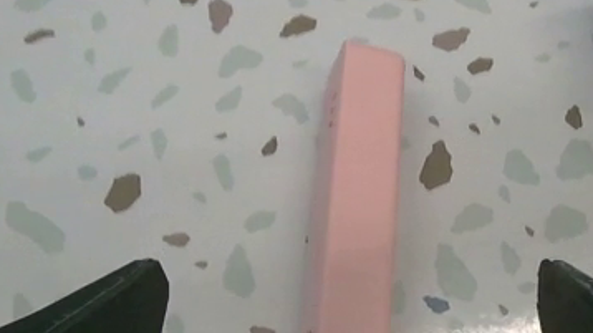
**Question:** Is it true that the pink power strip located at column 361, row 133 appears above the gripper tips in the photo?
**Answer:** yes

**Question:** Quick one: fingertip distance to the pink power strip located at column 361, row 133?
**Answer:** 115mm

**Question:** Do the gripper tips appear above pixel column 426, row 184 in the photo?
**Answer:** no

